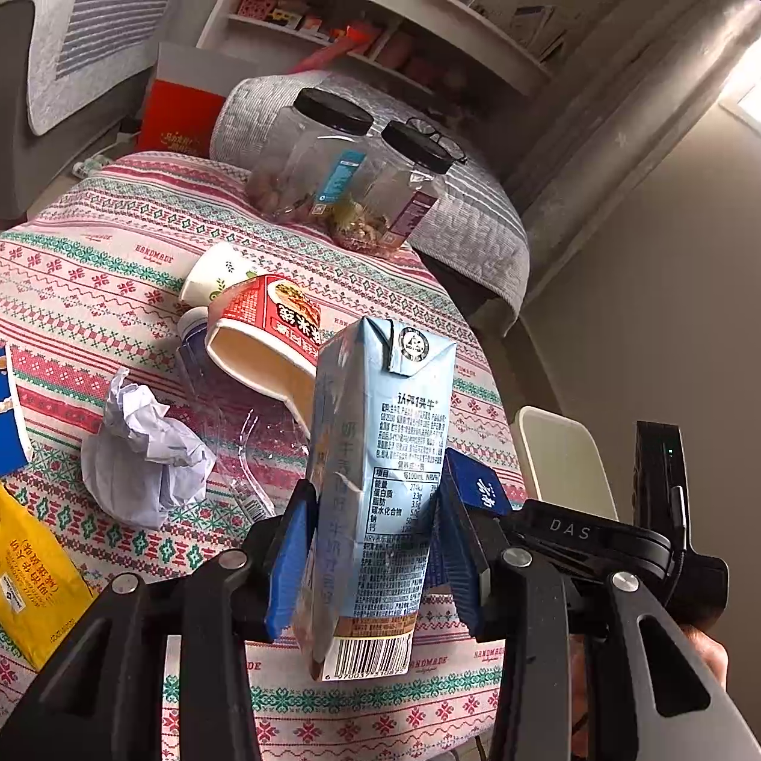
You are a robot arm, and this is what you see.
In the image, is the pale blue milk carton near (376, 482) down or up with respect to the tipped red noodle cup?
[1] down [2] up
[1]
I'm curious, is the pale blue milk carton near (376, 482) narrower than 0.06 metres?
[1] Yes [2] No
[1]
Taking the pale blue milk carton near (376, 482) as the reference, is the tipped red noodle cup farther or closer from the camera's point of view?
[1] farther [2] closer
[1]
